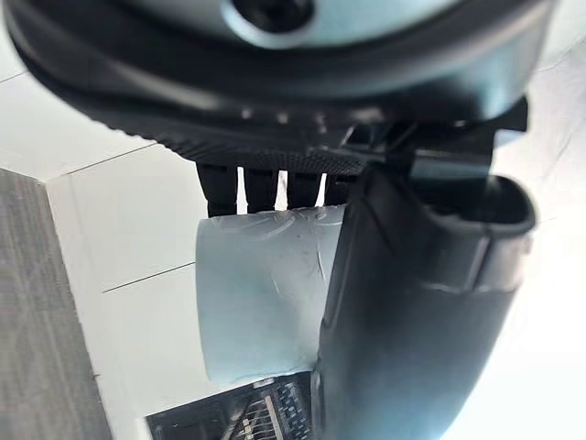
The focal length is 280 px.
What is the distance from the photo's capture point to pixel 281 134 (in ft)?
0.19

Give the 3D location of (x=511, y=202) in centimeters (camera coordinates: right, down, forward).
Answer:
(4.0, -0.6, 5.5)

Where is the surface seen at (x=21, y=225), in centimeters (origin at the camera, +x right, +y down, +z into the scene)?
(-87.9, -2.1, 85.7)

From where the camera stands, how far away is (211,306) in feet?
0.35

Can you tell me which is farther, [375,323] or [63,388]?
[63,388]

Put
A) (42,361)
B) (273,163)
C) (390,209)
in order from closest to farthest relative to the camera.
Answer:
(390,209), (273,163), (42,361)

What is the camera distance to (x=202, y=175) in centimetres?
12.6

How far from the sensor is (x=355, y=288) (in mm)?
68

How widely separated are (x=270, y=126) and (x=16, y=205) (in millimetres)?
1203

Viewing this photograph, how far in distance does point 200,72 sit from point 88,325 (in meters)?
1.23

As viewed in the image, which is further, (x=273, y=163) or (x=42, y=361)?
(x=42, y=361)

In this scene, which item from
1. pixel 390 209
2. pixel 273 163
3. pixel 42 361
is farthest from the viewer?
pixel 42 361

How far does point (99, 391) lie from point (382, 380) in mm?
1232

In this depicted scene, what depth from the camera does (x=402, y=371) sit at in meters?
0.07

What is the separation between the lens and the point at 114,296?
973 mm

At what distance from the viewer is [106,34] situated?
44 millimetres

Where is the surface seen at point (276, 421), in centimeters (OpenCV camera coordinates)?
(-9.5, 59.6, 88.3)

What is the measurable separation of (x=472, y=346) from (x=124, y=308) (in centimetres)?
114.8

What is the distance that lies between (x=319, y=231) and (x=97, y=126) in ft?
3.21

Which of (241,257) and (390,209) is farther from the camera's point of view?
(241,257)

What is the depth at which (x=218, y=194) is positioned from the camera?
0.13 m

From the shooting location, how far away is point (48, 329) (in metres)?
0.84

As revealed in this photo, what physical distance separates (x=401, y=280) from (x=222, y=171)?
95mm
